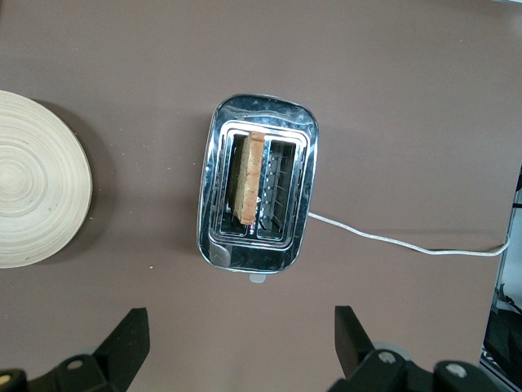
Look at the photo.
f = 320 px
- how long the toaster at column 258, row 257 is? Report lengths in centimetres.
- 24.7 cm end to end.
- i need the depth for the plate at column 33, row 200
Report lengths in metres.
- Estimated at 0.565 m.
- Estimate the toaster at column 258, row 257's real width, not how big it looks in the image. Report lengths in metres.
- Somewhere near 0.152 m.
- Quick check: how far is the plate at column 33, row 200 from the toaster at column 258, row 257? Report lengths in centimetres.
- 43.3 cm or so.
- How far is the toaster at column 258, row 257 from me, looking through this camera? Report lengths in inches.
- Roughly 17.7 in from the viewpoint.
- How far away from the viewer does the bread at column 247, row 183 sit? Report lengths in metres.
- It's 0.392 m away.
